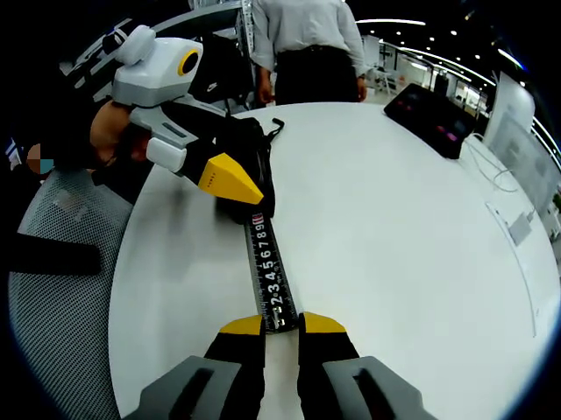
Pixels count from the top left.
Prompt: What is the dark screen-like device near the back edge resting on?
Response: It is resting on the white table.

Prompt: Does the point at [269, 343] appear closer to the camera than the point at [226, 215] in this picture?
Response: Yes

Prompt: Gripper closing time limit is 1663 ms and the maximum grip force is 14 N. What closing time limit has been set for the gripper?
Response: The gripper's closing time limit is 1663 ms.

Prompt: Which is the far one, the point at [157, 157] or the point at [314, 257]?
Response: The point at [314, 257]

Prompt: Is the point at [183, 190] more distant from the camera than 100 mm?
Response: Yes

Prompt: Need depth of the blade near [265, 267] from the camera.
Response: Approx. 127 mm

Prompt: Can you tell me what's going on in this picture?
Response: Two grippers with yellow tips are handling a black tape measure over a white table, while a person in a white top and dark bottoms stands behind it.

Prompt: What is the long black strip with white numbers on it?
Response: A tape measure blade

